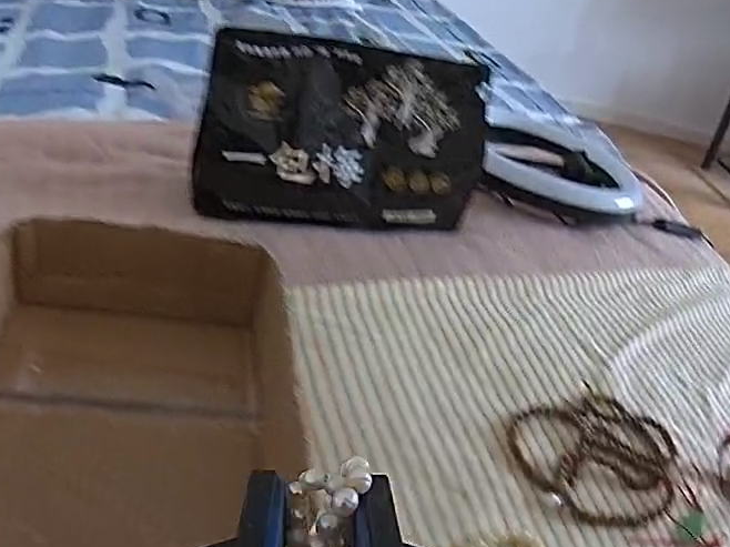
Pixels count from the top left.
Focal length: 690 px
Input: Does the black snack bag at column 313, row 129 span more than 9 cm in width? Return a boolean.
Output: True
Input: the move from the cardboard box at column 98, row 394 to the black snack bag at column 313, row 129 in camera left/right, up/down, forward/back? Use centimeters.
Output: right: 11.8, up: 18.9, forward: 15.5
